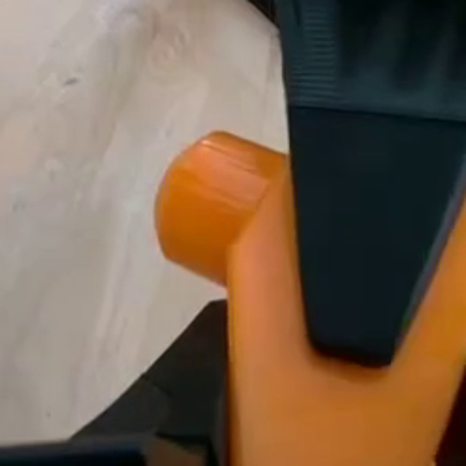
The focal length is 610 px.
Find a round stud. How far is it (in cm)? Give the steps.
Location: (217, 201)
Endpoints: (177, 261), (241, 138)
Size in pixels = sqrt((241 - 177)^2 + (261 - 138)^2) = 139 px
True size ≈ 2.4 cm
Distance from the camera = focal length * true size / size in pixels = 610 * 2.4 / 139 = 10.5 cm
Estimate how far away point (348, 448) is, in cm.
7.9
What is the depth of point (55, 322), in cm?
23.8
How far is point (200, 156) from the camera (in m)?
0.104
